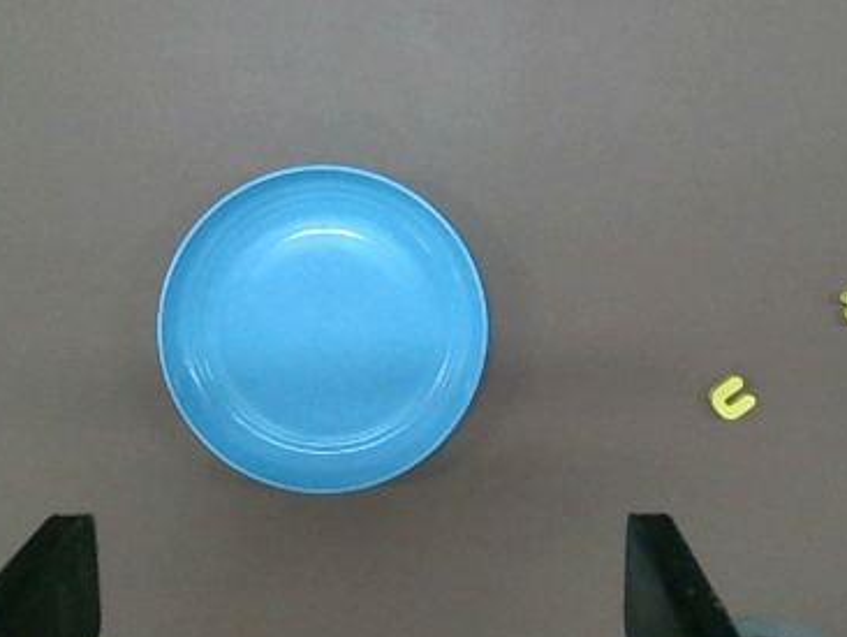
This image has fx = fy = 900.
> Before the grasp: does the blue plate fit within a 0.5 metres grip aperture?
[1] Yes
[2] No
[1]
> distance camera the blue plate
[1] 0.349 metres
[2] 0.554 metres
[2]
